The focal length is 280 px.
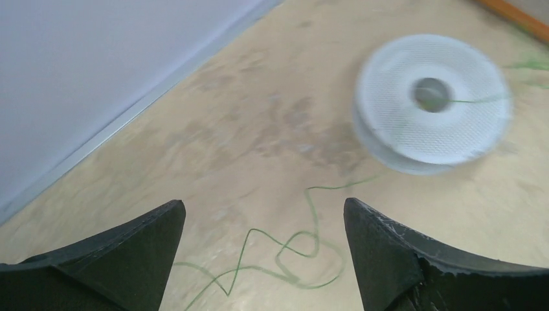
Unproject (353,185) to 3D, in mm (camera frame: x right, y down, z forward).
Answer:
(112, 41, 420)

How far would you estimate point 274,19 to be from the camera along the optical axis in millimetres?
522

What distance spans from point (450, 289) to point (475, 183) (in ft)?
1.420

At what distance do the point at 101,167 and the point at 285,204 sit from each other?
0.308 meters

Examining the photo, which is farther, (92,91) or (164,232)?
(92,91)

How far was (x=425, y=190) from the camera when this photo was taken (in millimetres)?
411

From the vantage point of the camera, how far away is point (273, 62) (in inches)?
19.44

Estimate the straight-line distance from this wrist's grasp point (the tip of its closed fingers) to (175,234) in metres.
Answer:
0.046

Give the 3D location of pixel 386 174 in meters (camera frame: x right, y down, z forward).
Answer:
(0.163, 0.025, 0.422)

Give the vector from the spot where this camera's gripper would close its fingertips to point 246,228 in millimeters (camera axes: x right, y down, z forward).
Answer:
(-39, 79, 263)

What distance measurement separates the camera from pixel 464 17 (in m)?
0.496

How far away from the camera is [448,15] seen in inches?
19.67

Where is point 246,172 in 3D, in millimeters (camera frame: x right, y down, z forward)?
(-51, 22, 437)

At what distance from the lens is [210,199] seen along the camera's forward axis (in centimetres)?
42.8

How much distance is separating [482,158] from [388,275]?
429 mm

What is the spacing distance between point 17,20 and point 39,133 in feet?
0.566

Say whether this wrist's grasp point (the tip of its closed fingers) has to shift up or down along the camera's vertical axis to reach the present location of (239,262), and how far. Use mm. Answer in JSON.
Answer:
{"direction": "down", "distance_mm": 124}

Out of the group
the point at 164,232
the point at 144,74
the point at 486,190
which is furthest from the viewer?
the point at 144,74

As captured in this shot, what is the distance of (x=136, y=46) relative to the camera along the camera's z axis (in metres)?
0.430

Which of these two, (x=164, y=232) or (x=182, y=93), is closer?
(x=164, y=232)

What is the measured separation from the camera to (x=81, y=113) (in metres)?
0.443

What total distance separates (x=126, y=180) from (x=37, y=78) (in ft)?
0.586

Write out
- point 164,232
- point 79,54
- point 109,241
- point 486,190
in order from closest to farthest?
point 109,241
point 164,232
point 79,54
point 486,190

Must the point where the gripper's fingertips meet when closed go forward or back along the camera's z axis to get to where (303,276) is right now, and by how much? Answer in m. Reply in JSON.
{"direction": "forward", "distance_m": 0.239}

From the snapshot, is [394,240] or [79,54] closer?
[394,240]

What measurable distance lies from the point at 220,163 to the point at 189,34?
23.8 cm

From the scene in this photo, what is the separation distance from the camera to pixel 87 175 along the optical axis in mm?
452
